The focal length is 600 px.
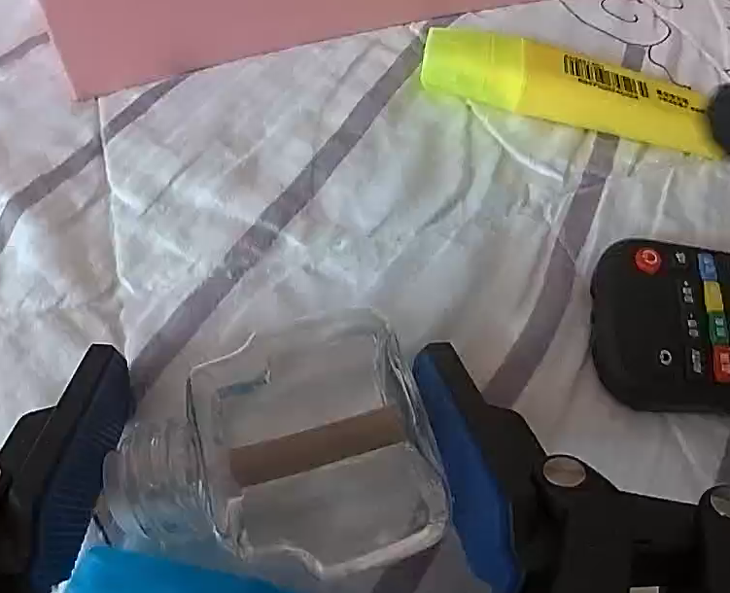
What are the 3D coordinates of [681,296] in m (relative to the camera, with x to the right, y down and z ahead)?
(0.075, 0.003, 0.128)

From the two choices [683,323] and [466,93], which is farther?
[466,93]

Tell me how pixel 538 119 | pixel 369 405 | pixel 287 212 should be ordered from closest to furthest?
1. pixel 369 405
2. pixel 287 212
3. pixel 538 119

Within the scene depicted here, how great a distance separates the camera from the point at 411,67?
0.179 metres

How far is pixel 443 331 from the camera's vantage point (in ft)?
0.432

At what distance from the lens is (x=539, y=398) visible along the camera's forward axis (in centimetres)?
12.4

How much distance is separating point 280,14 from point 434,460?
0.139m

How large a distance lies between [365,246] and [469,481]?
69mm

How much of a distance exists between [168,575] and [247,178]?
100 millimetres

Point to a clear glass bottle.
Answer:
(318, 447)

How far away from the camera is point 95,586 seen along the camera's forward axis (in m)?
0.086

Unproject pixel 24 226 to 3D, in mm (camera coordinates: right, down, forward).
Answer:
(-89, -17, 139)

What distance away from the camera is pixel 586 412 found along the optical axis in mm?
123

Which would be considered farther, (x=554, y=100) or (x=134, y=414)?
(x=554, y=100)

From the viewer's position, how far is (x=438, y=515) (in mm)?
105

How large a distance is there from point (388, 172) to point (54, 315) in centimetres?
9.1

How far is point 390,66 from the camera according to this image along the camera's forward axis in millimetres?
178

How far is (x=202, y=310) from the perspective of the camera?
0.430 feet
